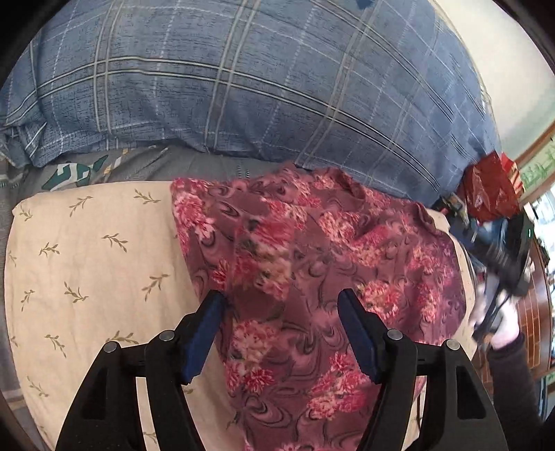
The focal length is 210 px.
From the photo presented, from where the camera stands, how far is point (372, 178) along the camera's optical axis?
386mm

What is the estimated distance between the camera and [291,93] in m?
0.23

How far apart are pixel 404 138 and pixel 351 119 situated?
14.0 cm

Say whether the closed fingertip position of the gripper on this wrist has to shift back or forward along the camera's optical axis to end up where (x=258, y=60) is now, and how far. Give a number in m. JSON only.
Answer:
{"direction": "forward", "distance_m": 0.056}

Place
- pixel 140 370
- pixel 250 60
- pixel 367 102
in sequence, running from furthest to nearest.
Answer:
pixel 367 102, pixel 250 60, pixel 140 370

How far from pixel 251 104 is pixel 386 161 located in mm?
280

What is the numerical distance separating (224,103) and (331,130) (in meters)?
0.16

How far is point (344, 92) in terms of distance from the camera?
244 millimetres

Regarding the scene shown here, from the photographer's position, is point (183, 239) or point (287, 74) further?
point (287, 74)

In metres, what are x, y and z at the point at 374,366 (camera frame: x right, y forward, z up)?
(0.034, 0.061, -0.047)

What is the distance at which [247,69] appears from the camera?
0.625 ft

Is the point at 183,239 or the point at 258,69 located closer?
the point at 183,239

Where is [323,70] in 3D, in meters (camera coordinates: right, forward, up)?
(0.057, 0.214, 0.217)

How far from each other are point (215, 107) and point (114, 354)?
0.837 feet

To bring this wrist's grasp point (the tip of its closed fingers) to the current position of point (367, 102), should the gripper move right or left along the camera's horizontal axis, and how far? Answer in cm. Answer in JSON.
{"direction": "right", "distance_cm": 13.6}

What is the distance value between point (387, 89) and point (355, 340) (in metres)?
0.36

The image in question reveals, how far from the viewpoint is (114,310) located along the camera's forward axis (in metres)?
0.11

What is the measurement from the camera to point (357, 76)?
0.23 meters

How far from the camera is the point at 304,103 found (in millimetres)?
244

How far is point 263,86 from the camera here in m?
0.21

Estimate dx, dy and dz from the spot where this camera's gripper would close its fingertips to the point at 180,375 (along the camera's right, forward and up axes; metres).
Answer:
(-0.033, -0.074, -0.013)

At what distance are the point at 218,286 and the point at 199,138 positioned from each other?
0.20 meters

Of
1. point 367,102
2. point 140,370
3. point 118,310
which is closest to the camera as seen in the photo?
point 140,370

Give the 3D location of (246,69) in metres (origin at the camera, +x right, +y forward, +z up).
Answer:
(-0.038, 0.191, 0.192)

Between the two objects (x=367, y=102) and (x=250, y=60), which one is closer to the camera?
(x=250, y=60)

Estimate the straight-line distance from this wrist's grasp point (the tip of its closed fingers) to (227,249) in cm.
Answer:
4.7

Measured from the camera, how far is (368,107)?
26.8 centimetres
